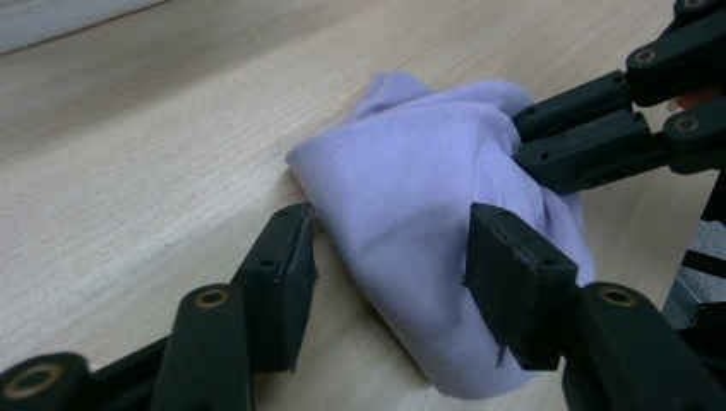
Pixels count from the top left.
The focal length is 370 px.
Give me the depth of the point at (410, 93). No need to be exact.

Looks like 13 centimeters.

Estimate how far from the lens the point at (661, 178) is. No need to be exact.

Close to 19 centimeters.

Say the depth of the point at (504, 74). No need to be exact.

Maybe 18 centimeters.

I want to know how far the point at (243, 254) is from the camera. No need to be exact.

I'd estimate 10 centimeters.

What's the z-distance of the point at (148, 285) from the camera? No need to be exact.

9 centimeters, roughly.

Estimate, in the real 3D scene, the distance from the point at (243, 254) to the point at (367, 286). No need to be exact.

~4 centimeters

